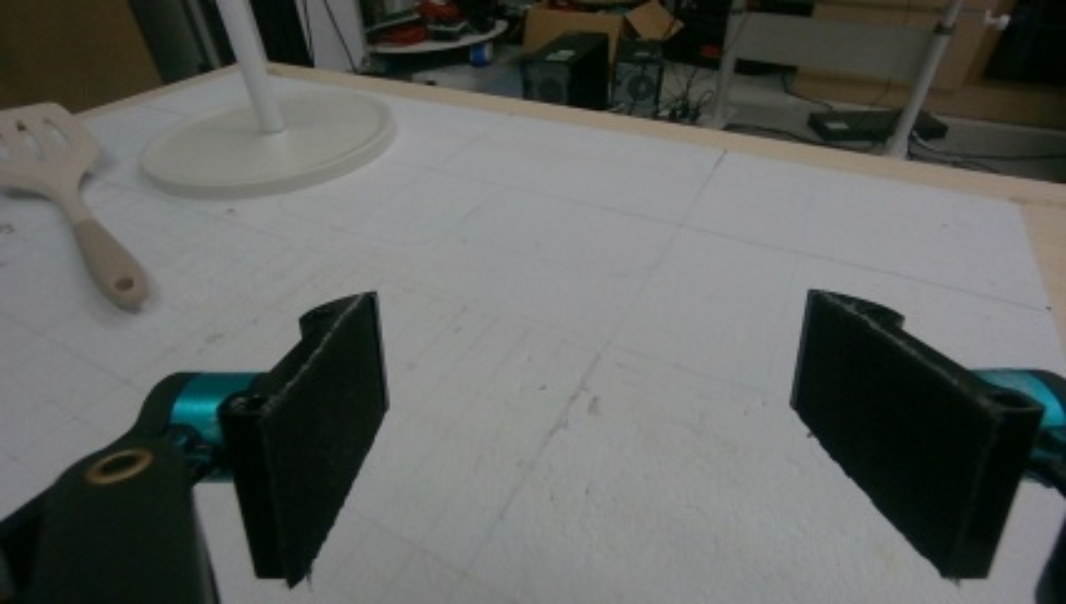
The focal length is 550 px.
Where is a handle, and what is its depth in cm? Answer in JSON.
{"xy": [116, 270], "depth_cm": 30.6}
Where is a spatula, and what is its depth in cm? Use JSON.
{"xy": [49, 149], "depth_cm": 46.5}
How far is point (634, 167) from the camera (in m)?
0.42
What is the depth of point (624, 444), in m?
0.22
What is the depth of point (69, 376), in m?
0.26
